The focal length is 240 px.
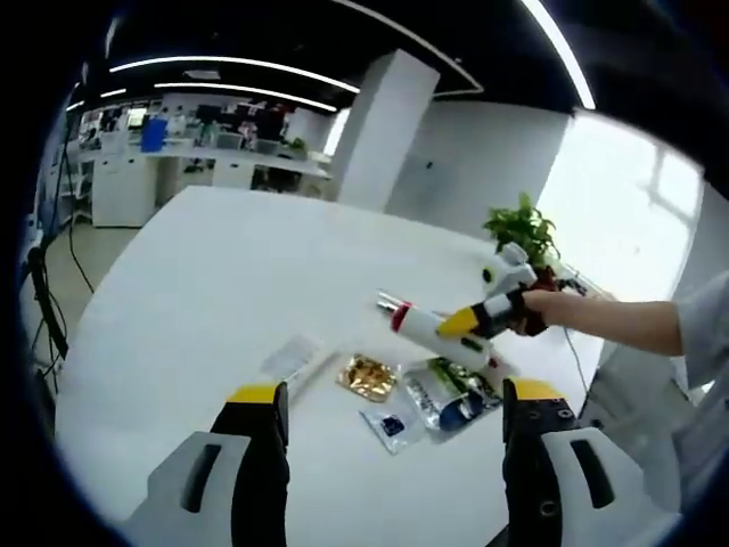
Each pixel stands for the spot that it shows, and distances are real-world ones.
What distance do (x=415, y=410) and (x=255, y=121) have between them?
495.6cm

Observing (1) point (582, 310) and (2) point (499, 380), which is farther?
(2) point (499, 380)

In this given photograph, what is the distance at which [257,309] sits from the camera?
0.31m

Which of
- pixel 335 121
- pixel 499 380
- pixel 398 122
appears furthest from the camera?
pixel 335 121

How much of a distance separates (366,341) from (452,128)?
3.39 m

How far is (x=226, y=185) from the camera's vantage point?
5.497ft

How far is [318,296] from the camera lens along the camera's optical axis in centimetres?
39.2

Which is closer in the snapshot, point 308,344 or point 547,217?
point 308,344

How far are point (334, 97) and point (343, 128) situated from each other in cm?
256.5

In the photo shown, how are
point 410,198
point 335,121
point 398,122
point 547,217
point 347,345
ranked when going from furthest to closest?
point 335,121
point 410,198
point 398,122
point 547,217
point 347,345

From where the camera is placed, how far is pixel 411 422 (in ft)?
0.78

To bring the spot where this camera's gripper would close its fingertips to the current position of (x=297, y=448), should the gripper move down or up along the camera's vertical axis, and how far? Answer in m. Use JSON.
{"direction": "down", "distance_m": 0.101}

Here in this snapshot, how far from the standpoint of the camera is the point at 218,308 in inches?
10.72

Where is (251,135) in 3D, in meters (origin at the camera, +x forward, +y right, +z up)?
(3.217, -2.482, 2.626)

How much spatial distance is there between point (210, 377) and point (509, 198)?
2.75m

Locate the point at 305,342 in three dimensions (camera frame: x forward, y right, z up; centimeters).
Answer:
(26.6, -9.8, -7.2)

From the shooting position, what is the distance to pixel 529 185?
209.2cm

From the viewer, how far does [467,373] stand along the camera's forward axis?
1.121 feet

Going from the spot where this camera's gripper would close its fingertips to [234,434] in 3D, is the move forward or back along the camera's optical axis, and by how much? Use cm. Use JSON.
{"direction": "back", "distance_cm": 6.7}

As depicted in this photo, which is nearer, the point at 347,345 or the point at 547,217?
the point at 347,345

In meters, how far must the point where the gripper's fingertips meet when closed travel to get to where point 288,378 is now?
0.14

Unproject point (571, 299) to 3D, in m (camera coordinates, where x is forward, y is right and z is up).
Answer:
(0.276, 0.263, -0.026)

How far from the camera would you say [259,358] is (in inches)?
9.44

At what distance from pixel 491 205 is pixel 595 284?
1.42 m

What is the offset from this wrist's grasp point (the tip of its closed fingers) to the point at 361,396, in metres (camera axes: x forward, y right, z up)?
(0.128, -0.029, -0.080)

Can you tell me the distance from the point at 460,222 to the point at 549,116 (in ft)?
5.80

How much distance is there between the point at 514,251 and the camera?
13.02 inches
